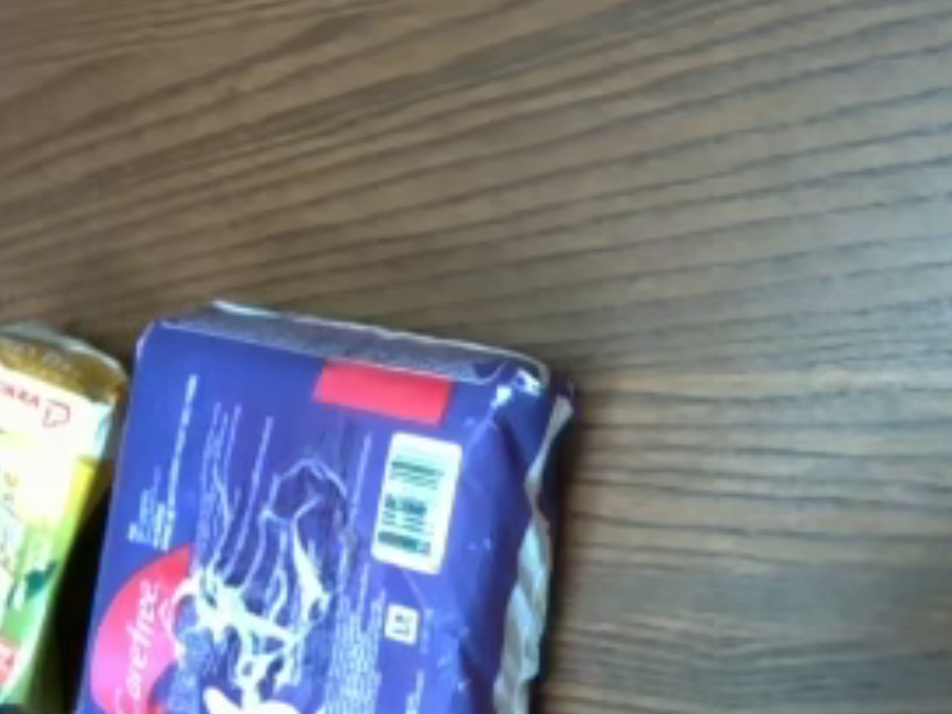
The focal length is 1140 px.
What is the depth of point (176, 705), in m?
0.31
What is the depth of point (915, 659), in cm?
29.7
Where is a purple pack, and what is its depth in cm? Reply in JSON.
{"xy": [316, 617], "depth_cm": 29.0}
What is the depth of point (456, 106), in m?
0.35
